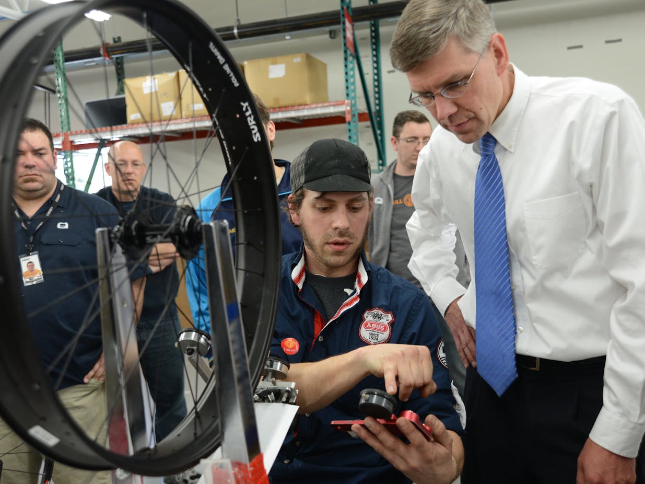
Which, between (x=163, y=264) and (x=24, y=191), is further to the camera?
(x=24, y=191)

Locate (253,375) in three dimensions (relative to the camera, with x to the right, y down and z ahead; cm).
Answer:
(-11, 21, 93)

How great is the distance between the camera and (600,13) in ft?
13.1

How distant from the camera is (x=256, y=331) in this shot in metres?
0.99

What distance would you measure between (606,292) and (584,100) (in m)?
0.37

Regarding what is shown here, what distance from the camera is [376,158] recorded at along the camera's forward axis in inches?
185

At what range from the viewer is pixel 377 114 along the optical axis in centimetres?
452

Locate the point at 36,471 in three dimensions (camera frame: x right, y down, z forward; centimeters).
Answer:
(-95, 76, 191)

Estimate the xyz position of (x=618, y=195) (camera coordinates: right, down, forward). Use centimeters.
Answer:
(53, -8, 104)

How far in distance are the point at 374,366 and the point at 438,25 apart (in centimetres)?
62

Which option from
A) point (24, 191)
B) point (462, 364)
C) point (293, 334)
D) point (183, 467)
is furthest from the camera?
point (462, 364)

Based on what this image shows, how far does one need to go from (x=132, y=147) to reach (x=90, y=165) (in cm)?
254

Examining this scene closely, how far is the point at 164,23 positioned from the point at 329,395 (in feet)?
2.31

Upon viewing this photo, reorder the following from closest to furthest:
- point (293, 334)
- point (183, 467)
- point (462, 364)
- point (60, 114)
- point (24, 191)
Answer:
point (183, 467) < point (293, 334) < point (24, 191) < point (462, 364) < point (60, 114)

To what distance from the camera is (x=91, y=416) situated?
1.80m

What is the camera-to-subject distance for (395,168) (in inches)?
123

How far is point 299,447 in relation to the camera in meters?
1.21

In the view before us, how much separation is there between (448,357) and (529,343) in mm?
983

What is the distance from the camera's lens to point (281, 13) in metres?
4.68

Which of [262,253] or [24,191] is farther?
[24,191]

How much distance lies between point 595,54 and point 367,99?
1.59 metres

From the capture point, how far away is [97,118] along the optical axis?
4.60 metres

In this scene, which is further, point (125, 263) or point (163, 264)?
point (163, 264)
